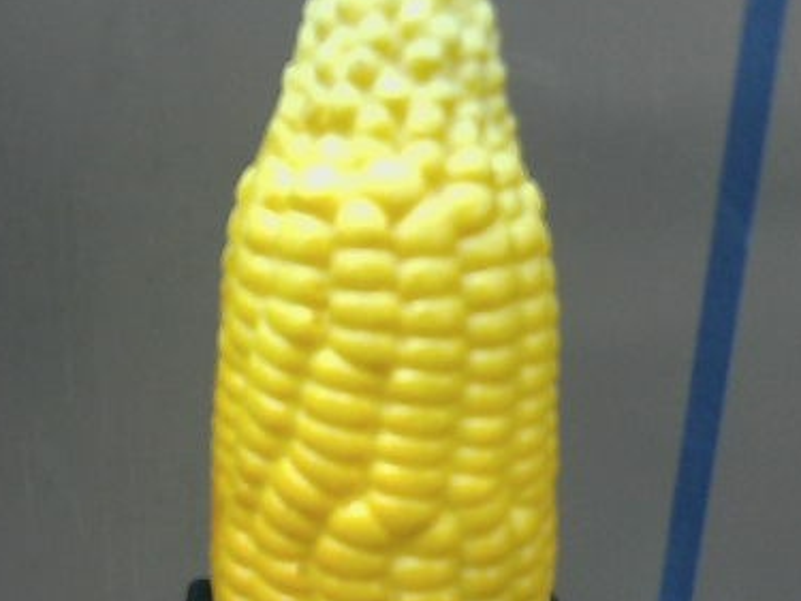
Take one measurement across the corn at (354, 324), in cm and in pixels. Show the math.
Real size ≈ 3.7 cm
Edge pixels: (222, 322), (555, 328)
Size in pixels = sqrt((555 - 222)^2 + (328 - 322)^2) = 333 px
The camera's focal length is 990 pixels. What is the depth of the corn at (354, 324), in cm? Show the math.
Depth = focal length * real size / size in pixels = 990 * 3.7 / 333 = 11.0 cm
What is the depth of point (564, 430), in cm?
25.1
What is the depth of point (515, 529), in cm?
11.2
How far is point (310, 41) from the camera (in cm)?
10.5
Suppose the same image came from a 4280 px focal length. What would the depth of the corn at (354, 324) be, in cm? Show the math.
Depth = focal length * real size / size in pixels = 4280 * 3.7 / 333 = 47.6 cm
